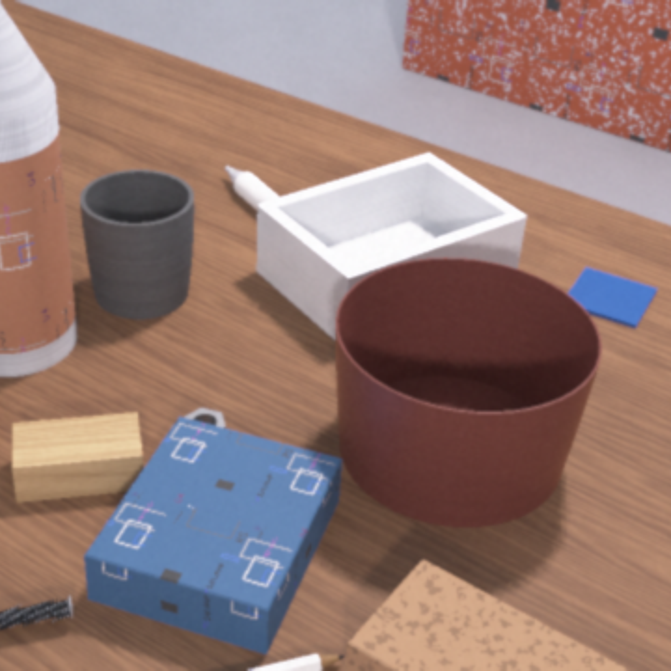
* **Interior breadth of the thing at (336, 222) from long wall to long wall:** 8 centimetres
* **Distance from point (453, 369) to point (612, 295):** 13 centimetres
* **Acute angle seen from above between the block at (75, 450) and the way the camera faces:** 76 degrees
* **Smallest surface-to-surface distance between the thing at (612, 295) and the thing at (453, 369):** 10 centimetres
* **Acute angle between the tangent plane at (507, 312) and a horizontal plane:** 86 degrees
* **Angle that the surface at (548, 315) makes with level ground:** 86 degrees
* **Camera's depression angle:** 36 degrees
